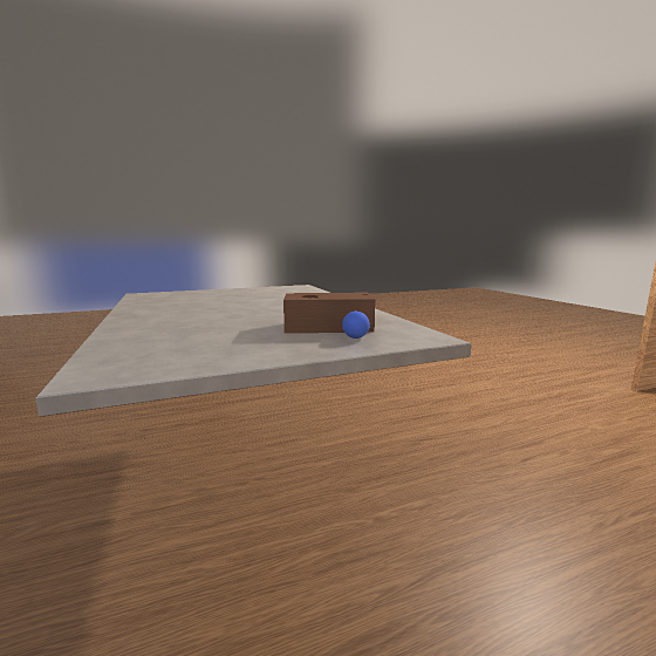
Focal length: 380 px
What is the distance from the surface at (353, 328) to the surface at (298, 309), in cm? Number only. 13.7
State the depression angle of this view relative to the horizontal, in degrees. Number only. 13
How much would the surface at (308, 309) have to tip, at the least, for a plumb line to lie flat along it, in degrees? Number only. 0
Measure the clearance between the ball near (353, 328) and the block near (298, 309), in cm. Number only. 2.0
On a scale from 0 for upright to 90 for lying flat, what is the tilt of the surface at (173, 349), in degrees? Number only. 90
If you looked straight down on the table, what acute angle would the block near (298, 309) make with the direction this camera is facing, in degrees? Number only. 87
